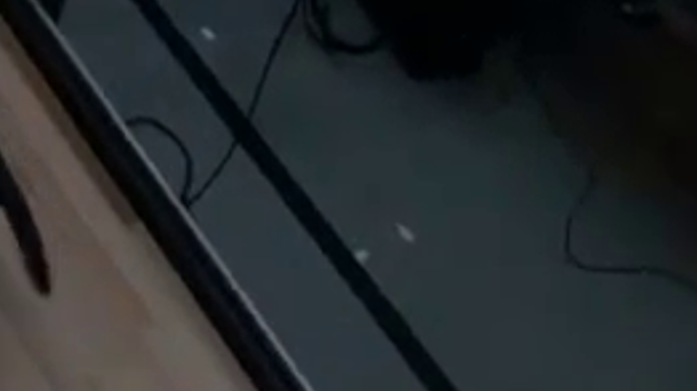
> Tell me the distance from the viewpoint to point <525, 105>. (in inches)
approximately 111.4 in
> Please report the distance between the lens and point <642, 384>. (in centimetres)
approximately 226.5 cm
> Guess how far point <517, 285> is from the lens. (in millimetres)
approximately 2258 mm
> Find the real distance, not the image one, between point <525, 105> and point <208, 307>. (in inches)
approximately 92.1 in
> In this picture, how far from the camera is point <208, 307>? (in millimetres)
approximately 600 mm
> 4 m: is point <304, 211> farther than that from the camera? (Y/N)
N
